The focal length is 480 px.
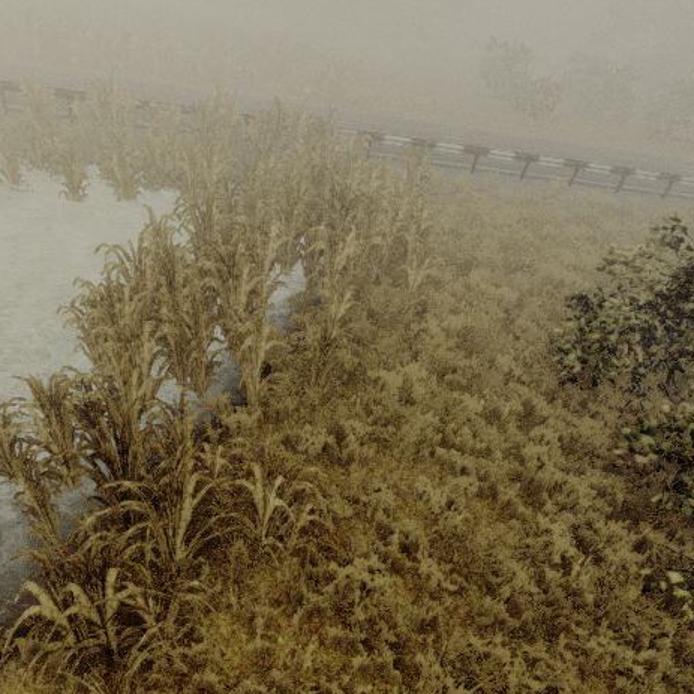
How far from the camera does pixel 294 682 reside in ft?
14.1

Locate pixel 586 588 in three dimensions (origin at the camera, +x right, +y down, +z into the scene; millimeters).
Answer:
(2554, 2611, 5398)

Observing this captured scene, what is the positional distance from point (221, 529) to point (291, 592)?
1002mm

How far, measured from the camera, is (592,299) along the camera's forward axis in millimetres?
8057

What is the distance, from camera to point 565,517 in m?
5.91

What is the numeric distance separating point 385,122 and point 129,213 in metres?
14.1

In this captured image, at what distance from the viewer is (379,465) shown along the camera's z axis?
663 centimetres

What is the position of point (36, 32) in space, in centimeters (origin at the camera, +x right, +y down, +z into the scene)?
(-1450, -1467, 2141)

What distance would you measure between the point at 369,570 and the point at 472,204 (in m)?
12.8

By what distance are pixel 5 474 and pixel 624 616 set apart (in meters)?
6.93

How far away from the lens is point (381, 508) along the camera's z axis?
5.60m

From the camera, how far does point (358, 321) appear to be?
8.56m

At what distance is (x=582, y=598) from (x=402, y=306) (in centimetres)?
524

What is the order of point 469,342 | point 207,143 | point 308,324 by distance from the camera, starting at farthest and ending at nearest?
point 207,143 > point 469,342 > point 308,324

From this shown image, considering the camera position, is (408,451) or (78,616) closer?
(78,616)

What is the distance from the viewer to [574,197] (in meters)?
18.8

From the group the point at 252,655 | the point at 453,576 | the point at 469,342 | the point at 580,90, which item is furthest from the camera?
the point at 580,90

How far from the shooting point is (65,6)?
3171 centimetres

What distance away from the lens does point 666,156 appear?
1084 inches

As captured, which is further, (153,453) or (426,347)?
(426,347)

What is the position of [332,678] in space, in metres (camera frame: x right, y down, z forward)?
(-0.15, 3.07, 4.35)

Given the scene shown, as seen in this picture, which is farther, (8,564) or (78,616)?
(8,564)
